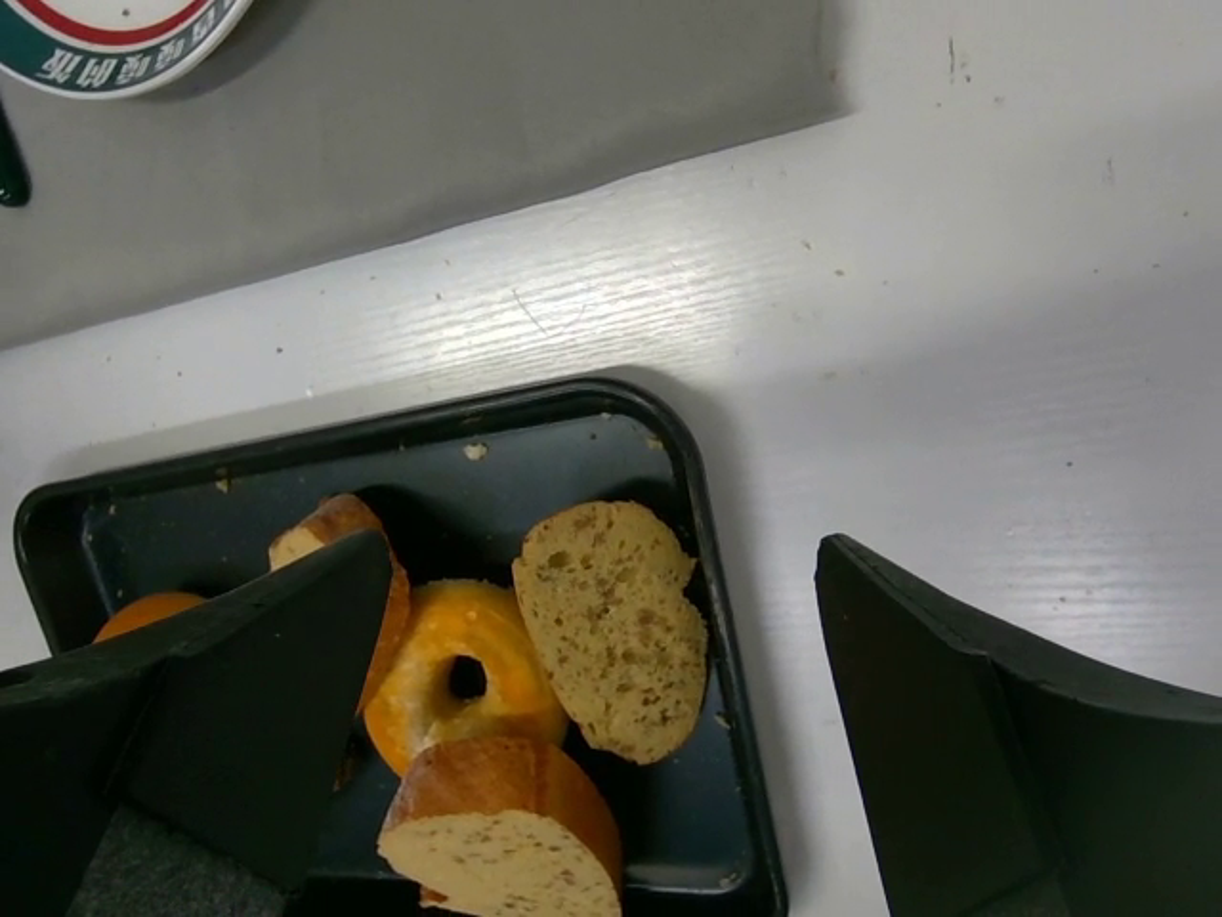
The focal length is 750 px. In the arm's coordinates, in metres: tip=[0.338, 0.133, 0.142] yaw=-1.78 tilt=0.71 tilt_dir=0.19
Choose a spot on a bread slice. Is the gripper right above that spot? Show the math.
Bread slice: pixel (600, 572)
Going straight down, the gripper lands at: (727, 433)
Offset right in the picture ≈ -0.036 m
Offset up in the picture ≈ -0.044 m
Picture right, in the arm's axes = (cos(yaw), sin(yaw)) = (cos(-1.78), sin(-1.78)) = (-0.208, -0.978)
Picture up, in the arm's axes = (-sin(yaw), cos(yaw)) = (0.978, -0.208)
Move = offset right × picture right + offset up × picture up = -0.036 × (-0.208, -0.978) + (-0.044) × (0.978, -0.208) = (-0.036, 0.044) m
Target = tip + move = (0.338, 0.133) + (-0.036, 0.044) = (0.302, 0.177) m
Distance to move = √((-0.036)² + 0.044²) = 0.057 m
Lined up (within 0.02 m)? 0.057 ≥ 0.02, so no
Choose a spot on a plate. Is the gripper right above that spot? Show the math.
Plate: pixel (79, 48)
Going straight down, the gripper lands at: (727, 433)
Offset right in the picture ≈ -0.247 m
Offset up in the picture ≈ 0.140 m
Picture right, in the arm's axes = (cos(yaw), sin(yaw)) = (cos(-1.78), sin(-1.78)) = (-0.208, -0.978)
Picture up, in the arm's axes = (-sin(yaw), cos(yaw)) = (0.978, -0.208)
Move = offset right × picture right + offset up × picture up = -0.247 × (-0.208, -0.978) + 0.140 × (0.978, -0.208) = (0.188, 0.212) m
Target = tip + move = (0.338, 0.133) + (0.188, 0.212) = (0.526, 0.345) m
Distance to move = √(0.188² + 0.212²) = 0.283 m
Lined up (within 0.02 m)? 0.283 ≥ 0.02, so no
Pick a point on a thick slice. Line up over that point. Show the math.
Thick slice: pixel (340, 514)
Going straight down, the gripper lands at: (727, 433)
Offset right in the picture ≈ -0.141 m
Offset up in the picture ≈ -0.034 m
Picture right, in the arm's axes = (cos(yaw), sin(yaw)) = (cos(-1.78), sin(-1.78)) = (-0.208, -0.978)
Picture up, in the arm's axes = (-sin(yaw), cos(yaw)) = (0.978, -0.208)
Move = offset right × picture right + offset up × picture up = -0.141 × (-0.208, -0.978) + (-0.034) × (0.978, -0.208) = (-0.004, 0.145) m
Target = tip + move = (0.338, 0.133) + (-0.004, 0.145) = (0.334, 0.278) m
Distance to move = √((-0.004)² + 0.145²) = 0.145 m
Lined up before the move (within 0.02 m)? 0.145 ≥ 0.02, so no
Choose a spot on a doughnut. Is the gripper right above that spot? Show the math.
Doughnut: pixel (468, 679)
Going straight down, the gripper lands at: (727, 433)
Offset right in the picture ≈ -0.100 m
Offset up in the picture ≈ -0.106 m
Picture right, in the arm's axes = (cos(yaw), sin(yaw)) = (cos(-1.78), sin(-1.78)) = (-0.208, -0.978)
Picture up, in the arm's axes = (-sin(yaw), cos(yaw)) = (0.978, -0.208)
Move = offset right × picture right + offset up × picture up = -0.100 × (-0.208, -0.978) + (-0.106) × (0.978, -0.208) = (-0.083, 0.120) m
Target = tip + move = (0.338, 0.133) + (-0.083, 0.120) = (0.255, 0.253) m
Distance to move = √((-0.083)² + 0.120²) = 0.146 m
Lined up (within 0.02 m)? 0.146 ≥ 0.02, so no
